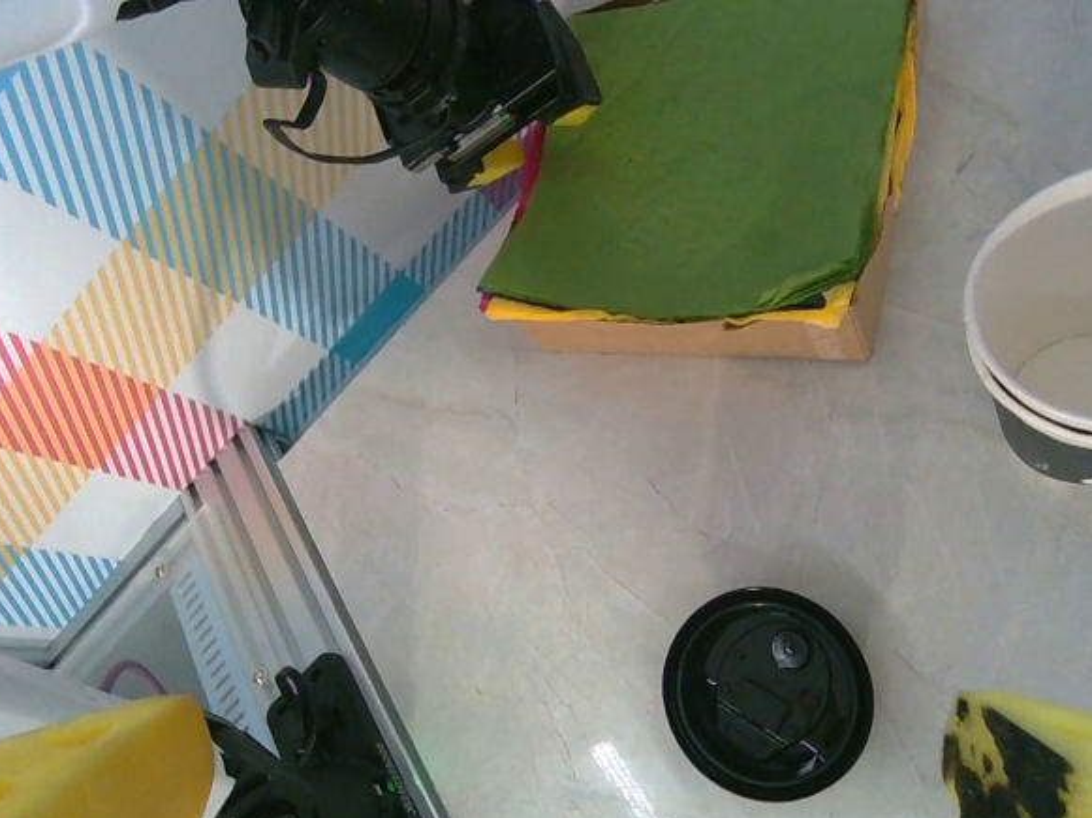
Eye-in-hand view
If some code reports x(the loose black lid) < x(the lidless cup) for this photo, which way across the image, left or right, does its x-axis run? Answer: right
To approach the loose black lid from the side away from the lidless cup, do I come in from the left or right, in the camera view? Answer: left
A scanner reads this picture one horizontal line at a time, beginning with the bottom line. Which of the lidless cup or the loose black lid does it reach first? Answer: the loose black lid
